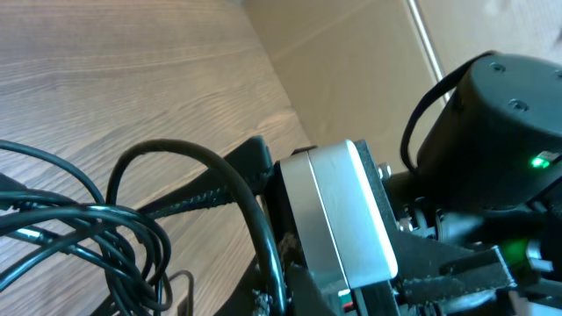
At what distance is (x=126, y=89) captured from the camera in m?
0.491

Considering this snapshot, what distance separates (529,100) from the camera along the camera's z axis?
0.380ft

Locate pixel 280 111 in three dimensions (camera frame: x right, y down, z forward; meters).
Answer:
(-0.004, -0.150, 0.904)

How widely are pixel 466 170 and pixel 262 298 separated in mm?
121

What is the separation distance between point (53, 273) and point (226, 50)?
0.621 meters

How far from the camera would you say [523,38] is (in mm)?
676

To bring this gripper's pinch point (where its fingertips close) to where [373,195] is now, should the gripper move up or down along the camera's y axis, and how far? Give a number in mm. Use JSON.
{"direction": "up", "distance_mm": 23}

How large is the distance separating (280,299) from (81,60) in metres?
0.524

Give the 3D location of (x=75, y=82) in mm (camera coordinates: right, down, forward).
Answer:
(-312, -115, 426)

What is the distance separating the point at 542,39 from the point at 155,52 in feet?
2.863

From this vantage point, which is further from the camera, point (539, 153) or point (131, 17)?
point (131, 17)

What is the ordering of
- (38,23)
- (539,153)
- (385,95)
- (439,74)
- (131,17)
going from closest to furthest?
(539,153), (38,23), (131,17), (439,74), (385,95)

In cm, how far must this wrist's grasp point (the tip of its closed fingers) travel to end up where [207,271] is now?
46.9

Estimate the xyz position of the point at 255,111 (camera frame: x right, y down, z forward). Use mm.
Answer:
(-74, -131, 789)

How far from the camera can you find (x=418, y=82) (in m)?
0.800

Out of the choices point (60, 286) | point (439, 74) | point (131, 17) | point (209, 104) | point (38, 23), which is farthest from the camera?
point (439, 74)

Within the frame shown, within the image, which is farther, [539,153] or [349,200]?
[539,153]

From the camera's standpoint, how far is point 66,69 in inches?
16.60

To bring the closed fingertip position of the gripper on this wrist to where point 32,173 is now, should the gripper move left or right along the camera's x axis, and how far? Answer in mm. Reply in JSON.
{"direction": "left", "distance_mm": 311}

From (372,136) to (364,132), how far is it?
0.093 feet

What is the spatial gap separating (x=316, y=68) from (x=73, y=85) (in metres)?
0.658

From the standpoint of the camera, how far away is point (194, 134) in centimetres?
58.7

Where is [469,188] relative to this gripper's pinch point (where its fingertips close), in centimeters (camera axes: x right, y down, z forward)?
(9.3, -1.9, 4.4)

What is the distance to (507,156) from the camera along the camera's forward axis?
120 millimetres

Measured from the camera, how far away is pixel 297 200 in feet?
0.278

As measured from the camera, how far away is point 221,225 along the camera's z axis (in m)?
0.571
